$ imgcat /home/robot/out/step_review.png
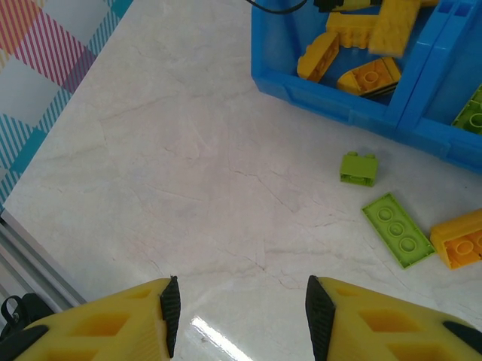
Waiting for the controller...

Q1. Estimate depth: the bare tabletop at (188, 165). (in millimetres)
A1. Roughly 374 mm.

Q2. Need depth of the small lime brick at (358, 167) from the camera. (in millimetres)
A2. 272 mm.

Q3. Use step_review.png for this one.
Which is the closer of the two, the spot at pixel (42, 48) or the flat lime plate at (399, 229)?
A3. I'd say the flat lime plate at (399, 229).

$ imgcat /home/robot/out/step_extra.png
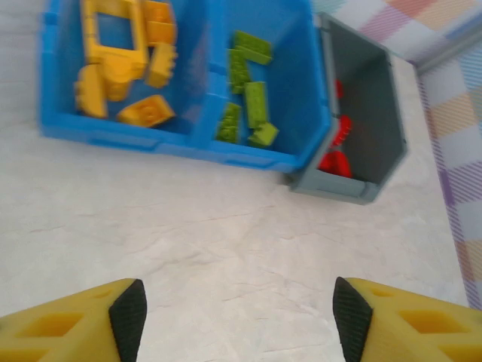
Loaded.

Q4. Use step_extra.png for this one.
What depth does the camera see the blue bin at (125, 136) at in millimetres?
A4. That's 297 mm.

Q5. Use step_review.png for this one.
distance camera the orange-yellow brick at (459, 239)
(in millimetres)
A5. It's about 232 mm away.

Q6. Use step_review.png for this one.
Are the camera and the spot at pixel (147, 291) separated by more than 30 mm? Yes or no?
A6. Yes.

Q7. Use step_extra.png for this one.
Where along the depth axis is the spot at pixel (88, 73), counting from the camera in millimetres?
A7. That's 314 mm.

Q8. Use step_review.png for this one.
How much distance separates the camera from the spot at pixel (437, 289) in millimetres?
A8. Its depth is about 252 mm.

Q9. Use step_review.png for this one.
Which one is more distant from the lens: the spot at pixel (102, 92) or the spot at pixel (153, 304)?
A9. My answer is the spot at pixel (102, 92).

